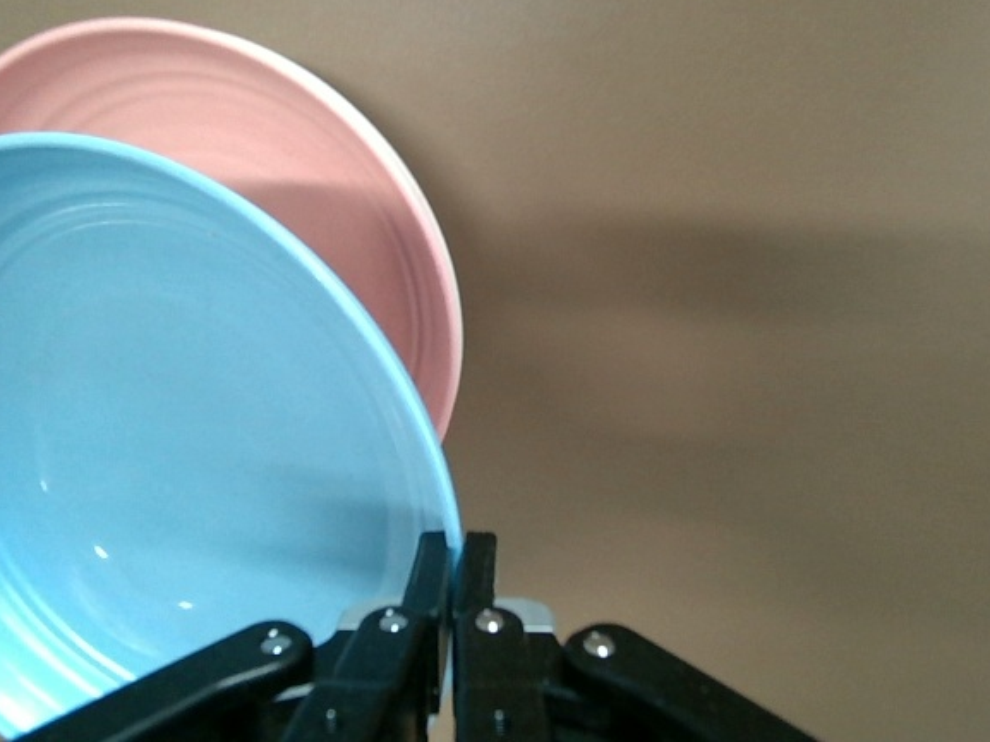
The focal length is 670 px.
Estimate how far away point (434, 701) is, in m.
0.13
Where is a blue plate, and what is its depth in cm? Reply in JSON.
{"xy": [198, 457], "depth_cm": 18.2}
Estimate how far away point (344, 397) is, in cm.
16.7
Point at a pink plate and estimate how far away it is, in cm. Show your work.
Position in the image: (201, 97)
Opposite edges: (22, 43), (457, 302)
Apparent span = √((457 - 22)² + (302 - 43)²) = 506 px
Physical span ≈ 16.0 cm
Depth = focal length × physical span / apparent span = 670 × 16.0 / 506 = 21.2 cm
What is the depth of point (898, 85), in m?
0.21
